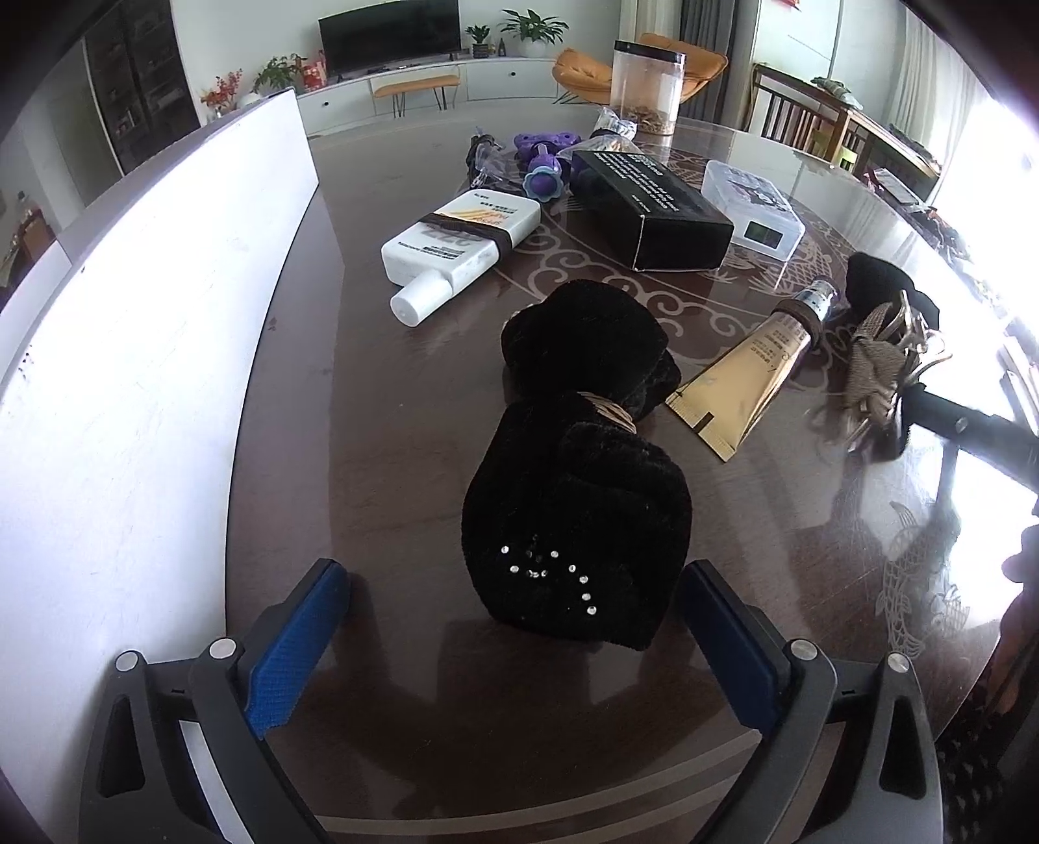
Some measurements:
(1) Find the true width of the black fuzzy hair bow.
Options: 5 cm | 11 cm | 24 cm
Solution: 5 cm
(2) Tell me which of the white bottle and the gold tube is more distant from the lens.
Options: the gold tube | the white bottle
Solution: the white bottle
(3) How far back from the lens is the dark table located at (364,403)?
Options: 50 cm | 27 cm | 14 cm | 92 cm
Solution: 14 cm
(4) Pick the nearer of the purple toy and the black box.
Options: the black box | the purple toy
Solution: the black box
